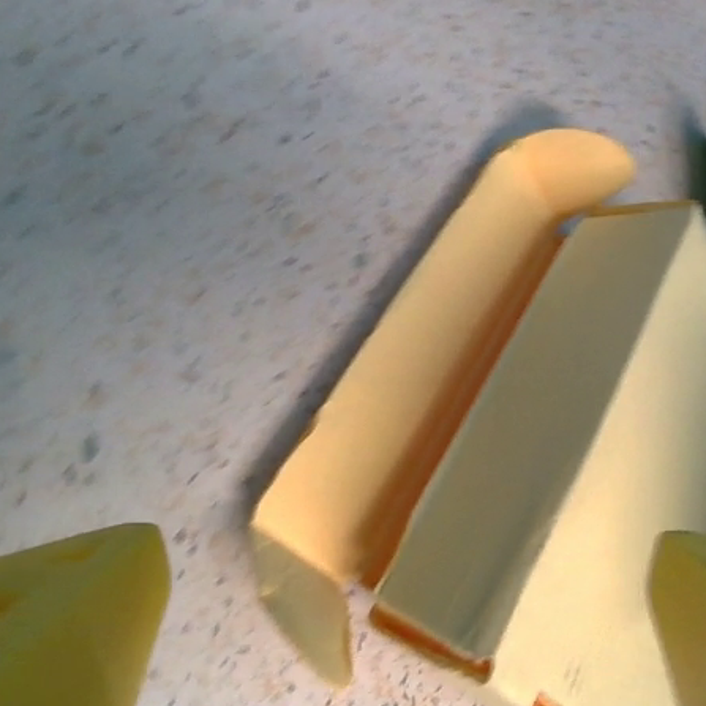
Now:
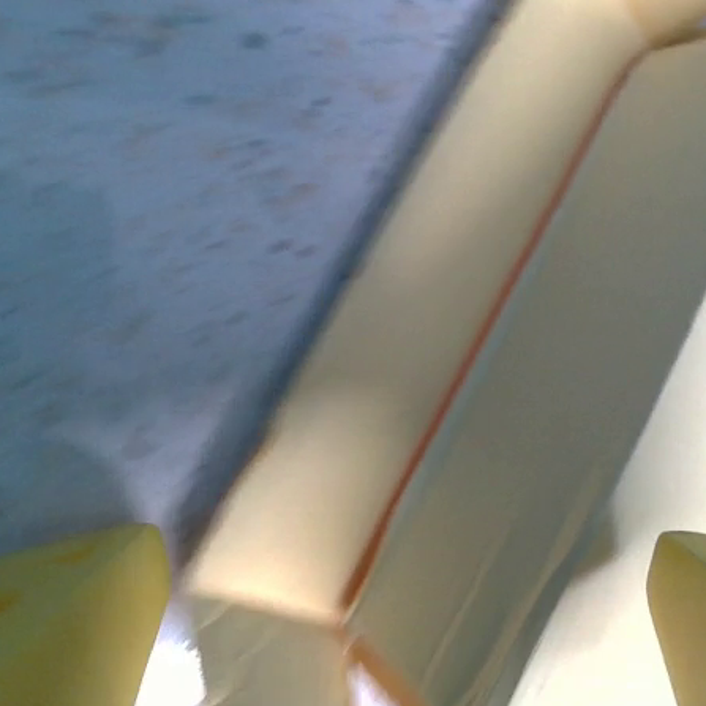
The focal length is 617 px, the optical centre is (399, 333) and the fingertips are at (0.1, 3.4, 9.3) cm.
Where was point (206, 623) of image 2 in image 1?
[259, 546]
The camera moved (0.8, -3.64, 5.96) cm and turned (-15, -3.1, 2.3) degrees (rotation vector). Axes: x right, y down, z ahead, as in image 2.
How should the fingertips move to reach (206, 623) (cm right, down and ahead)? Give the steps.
In image 1: (259, 546)
Lens distortion: small
Without the rotation = (259, 546) rotated by (15, 3.1, -2.3) degrees = (305, 380)
Shift in y = 380 − 623 = -243 px
Pixels from centre = 380 − 333 = 47 px
Depth = (focal length × move down − pixels from centre × move ahead) / shift = (617 × (-3.64) − 47 × 5.96) / (-243) = (-2245.88 − 280.12) / (-243) = -2526 / (-243) = 10.4 cm
Right of the camera = (x − centre x) × depth / focal length = (206 − 399) × 10.4 / 617 = -3.3 cm
Down from the camera = (y − centre y) × depth / focal length = (623 − 333) × 10.4 / 617 = 4.9 cm
From the fingertips = (right, down, depth) − fingertips = (-3.3, 4.9, 10.4) − (0.1, 3.4, 9.3) = (-3.4, 1.5, 1.1) cm
Between the fingers? no
